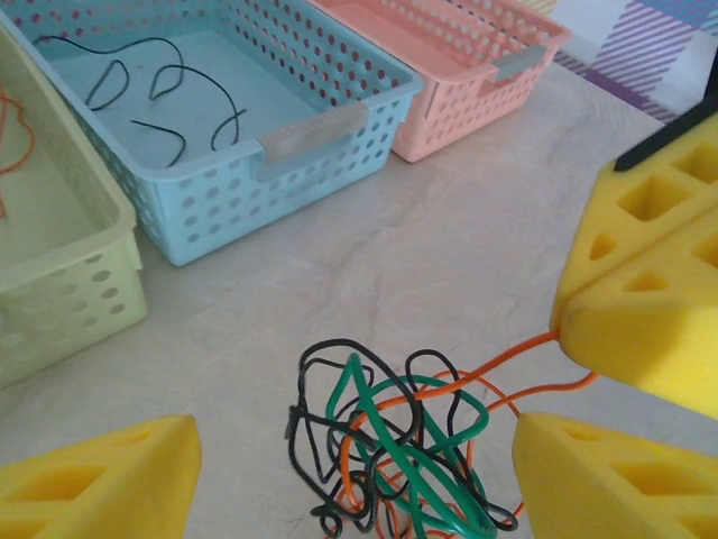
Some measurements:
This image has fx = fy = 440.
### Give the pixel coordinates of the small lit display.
I don't see the small lit display anywhere in the frame.

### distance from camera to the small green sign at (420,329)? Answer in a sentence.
I don't see any small green sign in this image.

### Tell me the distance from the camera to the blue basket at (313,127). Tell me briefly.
About 25.3cm.

